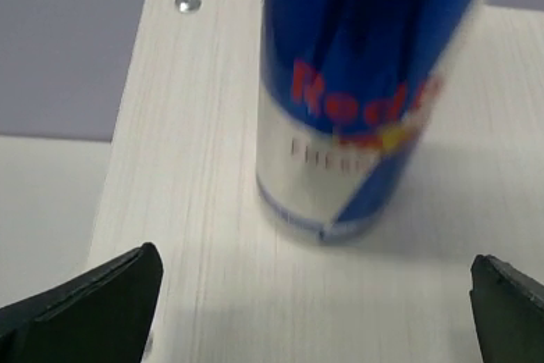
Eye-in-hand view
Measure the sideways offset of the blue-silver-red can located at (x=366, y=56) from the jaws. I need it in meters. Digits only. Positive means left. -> -0.013
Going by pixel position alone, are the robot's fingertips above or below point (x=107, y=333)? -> above
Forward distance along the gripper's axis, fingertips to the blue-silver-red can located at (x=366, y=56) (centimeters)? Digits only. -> 2.2
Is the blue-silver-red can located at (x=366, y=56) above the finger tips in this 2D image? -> yes
